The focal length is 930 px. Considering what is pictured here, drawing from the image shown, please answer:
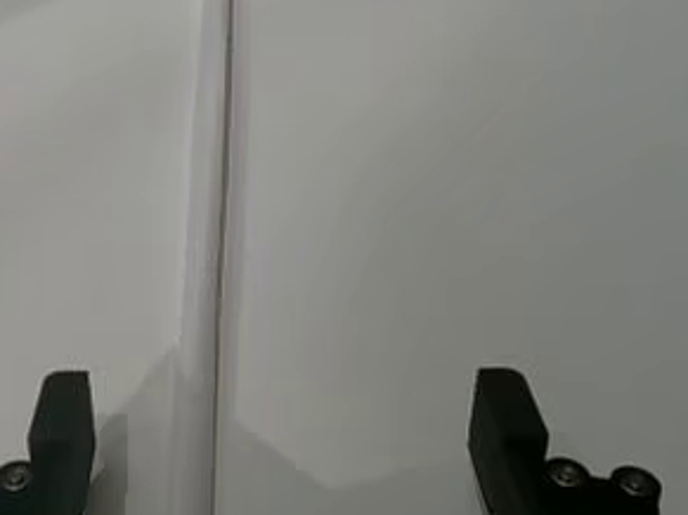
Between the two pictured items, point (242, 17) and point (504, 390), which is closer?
point (504, 390)

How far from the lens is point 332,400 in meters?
0.199

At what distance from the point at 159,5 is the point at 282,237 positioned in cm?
8.5

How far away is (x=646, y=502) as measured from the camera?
0.504 feet

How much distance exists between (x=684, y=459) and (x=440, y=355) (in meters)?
0.053

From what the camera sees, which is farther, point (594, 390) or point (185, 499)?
point (594, 390)

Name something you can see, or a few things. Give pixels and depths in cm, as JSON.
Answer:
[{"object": "straw", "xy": [216, 183], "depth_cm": 22.5}]

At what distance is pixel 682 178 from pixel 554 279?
0.052 metres

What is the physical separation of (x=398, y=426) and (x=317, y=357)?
22 millimetres

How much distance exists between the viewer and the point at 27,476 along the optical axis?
14.8 centimetres

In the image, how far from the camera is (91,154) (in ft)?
0.733

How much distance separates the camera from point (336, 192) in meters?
0.230

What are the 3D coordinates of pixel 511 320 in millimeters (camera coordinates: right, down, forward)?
(37, 14, 218)

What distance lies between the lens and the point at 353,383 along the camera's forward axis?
202 millimetres

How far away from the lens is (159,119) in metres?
0.233

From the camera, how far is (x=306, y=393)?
0.199m

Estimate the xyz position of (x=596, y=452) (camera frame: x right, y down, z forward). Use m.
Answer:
(0.051, 0.040, 0.202)

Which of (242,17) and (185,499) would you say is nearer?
(185,499)
